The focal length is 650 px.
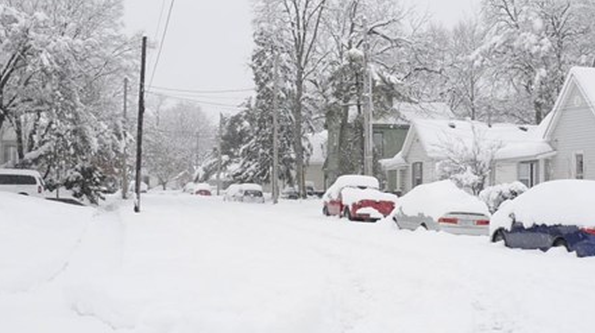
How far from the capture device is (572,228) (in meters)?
12.2

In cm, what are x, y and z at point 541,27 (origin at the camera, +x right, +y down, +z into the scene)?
(1607, -916, 4217)

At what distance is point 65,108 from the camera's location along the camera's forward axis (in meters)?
33.9

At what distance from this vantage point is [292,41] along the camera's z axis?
147 feet

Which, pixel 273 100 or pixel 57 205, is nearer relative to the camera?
pixel 57 205

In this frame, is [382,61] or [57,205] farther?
[382,61]

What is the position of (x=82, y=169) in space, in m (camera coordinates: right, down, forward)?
(-11.41, 0.16, 35.91)

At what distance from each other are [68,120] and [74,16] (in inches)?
344

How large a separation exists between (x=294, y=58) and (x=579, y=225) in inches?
1389

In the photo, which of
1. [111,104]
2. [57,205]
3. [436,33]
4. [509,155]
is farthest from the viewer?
[436,33]

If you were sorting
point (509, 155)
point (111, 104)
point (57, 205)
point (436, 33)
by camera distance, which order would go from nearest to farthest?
point (57, 205)
point (509, 155)
point (111, 104)
point (436, 33)

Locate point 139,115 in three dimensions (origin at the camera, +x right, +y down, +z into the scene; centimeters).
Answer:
(-716, -233, 3050)

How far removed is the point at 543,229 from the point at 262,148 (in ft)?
133

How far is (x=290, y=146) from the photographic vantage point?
52358mm

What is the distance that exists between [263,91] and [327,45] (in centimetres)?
786

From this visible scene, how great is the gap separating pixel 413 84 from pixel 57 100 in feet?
73.3

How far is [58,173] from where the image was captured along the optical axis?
1348 inches

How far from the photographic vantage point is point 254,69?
171ft

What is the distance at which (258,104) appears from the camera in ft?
171

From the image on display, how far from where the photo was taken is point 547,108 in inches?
1739

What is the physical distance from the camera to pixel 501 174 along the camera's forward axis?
33.6 meters

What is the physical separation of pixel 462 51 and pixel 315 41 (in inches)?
652

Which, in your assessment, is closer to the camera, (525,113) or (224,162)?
(525,113)
